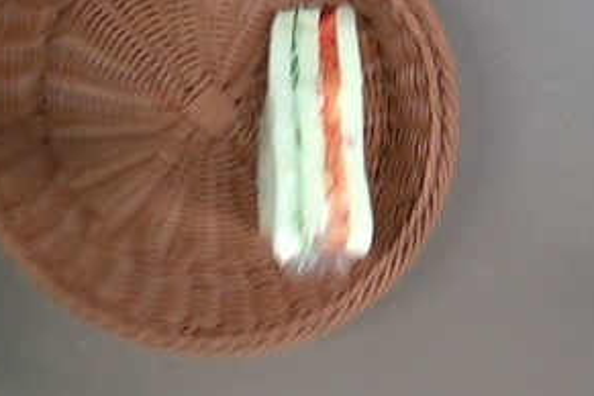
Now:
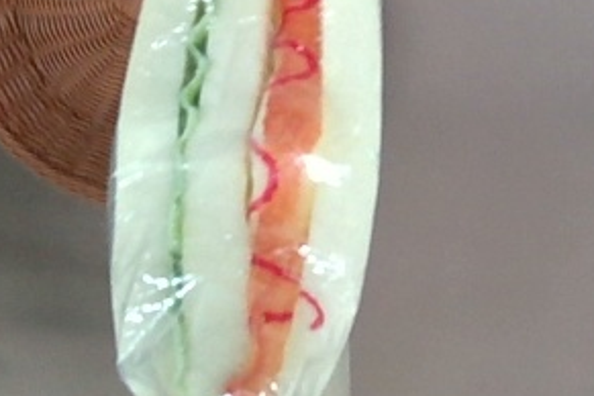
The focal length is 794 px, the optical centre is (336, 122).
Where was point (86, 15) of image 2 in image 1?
[131, 102]
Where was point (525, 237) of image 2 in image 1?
out of view
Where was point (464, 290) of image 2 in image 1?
out of view
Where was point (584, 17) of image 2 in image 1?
out of view
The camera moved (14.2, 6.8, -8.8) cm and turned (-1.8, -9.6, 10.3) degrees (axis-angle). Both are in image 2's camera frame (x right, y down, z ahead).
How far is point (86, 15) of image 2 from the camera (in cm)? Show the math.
In image 1: (131, 102)
Lens distortion: small
Without the rotation = (131, 102) rotated by (1.8, 9.6, -10.3) degrees = (265, 102)
Disparity in x = 265 - 86 = 179 px
Pixels from centre = 265 - 336 = -71 px
Depth = (focal length * move right - pixels from centre * move ahead) / disparity = (794 * 14.2 - (-71) * (-8.8)) / 179 = (11274.8 - 624.8) / 179 = 10650 / 179 = 59.5 cm
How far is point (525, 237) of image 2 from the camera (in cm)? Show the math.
In image 1: out of view, so can't triangulate
Estimated depth ~ 61.0 cm
